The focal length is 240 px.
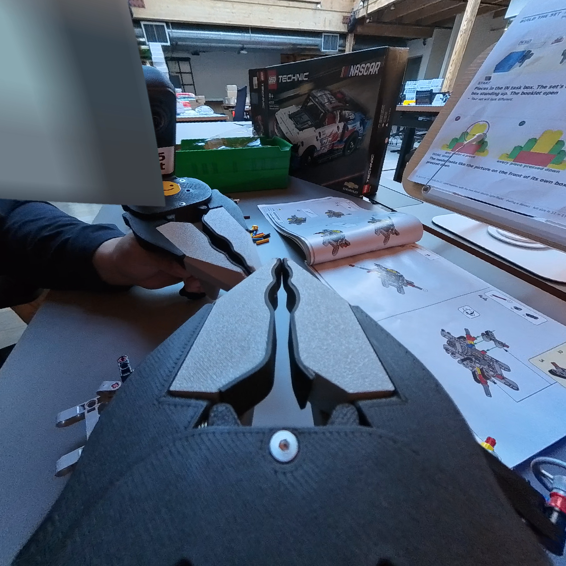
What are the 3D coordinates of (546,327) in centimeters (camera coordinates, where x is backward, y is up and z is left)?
(-23.9, -4.5, -26.5)

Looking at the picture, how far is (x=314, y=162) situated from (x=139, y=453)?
71.5cm

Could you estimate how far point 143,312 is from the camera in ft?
0.89

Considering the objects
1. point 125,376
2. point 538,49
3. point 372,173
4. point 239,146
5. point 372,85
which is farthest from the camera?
point 239,146

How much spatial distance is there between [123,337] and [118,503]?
0.24m

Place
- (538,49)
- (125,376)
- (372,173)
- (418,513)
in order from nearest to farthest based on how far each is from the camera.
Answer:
(418,513) < (125,376) < (538,49) < (372,173)

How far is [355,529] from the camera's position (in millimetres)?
39

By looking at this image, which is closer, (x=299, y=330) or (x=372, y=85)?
(x=299, y=330)

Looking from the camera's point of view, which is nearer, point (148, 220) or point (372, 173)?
point (148, 220)

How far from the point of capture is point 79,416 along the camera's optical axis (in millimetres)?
164

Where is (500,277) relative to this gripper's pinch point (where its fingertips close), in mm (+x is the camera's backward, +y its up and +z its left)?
(-163, -6, -290)

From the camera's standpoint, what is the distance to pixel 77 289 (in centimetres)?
30.3

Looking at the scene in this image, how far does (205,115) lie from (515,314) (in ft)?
11.36

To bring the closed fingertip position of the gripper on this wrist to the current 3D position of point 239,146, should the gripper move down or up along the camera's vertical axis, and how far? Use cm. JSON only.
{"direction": "up", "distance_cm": 39.7}

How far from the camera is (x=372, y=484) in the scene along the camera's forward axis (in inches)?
1.75

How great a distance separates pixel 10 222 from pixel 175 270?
0.23 meters

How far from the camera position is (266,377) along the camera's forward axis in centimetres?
7.5

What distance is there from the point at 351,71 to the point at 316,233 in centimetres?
38.8

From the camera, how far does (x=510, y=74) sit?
326 millimetres

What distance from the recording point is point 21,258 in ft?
0.89

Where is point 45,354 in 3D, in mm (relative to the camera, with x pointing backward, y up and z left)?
(-228, -69, 228)

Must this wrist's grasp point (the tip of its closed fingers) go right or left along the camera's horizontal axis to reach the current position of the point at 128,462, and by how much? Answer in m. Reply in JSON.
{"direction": "left", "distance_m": 0.032}

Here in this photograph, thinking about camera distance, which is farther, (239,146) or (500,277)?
(239,146)

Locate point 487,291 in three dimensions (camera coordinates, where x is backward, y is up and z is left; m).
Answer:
(-0.286, -0.010, -0.247)

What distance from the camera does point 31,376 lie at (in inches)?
8.27

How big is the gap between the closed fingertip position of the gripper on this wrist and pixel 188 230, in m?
0.09

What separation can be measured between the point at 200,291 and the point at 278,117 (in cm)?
65.8
